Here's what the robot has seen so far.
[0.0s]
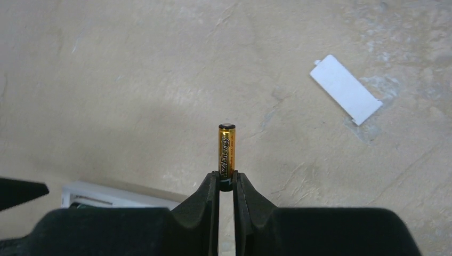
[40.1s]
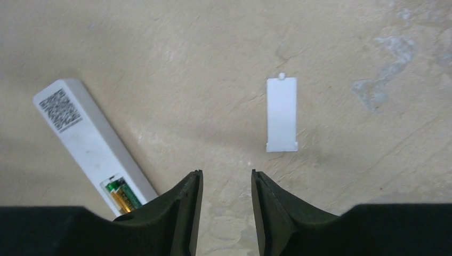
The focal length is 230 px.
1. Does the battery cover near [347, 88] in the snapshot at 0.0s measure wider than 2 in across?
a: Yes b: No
b
